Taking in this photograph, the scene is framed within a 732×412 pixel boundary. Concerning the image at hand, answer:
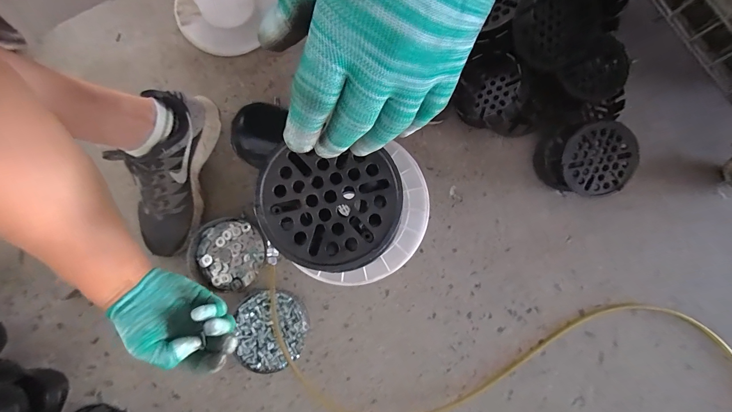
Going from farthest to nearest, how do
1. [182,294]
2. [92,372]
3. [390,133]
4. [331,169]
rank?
[92,372], [182,294], [331,169], [390,133]

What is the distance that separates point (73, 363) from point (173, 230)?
0.925ft

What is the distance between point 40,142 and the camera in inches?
11.11

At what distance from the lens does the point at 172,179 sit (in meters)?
0.527

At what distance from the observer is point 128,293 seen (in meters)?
0.366

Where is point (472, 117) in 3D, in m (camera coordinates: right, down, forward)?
(0.202, -0.169, 0.607)

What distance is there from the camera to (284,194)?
0.300m

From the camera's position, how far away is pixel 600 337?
589 millimetres

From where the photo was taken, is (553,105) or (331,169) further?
(553,105)

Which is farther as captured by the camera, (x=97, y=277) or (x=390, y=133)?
(x=97, y=277)

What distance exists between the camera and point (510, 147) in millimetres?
627

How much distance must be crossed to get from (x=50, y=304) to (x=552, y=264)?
916 millimetres

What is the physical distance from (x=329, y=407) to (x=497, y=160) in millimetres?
547

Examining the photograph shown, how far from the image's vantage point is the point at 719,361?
0.561 meters

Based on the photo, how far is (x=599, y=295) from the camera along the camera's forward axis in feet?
1.922

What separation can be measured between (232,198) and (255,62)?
28.4 cm

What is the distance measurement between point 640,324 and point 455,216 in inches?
15.03

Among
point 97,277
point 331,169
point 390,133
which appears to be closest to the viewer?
point 390,133

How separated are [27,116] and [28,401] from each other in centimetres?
38.8

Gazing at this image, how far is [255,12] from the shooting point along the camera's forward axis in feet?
2.164

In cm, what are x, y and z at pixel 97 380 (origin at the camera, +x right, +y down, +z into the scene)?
(-46.6, 30.2, 55.4)

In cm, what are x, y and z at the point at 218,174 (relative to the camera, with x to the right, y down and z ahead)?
(-29.2, -6.2, 63.0)

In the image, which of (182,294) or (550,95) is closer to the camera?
(182,294)
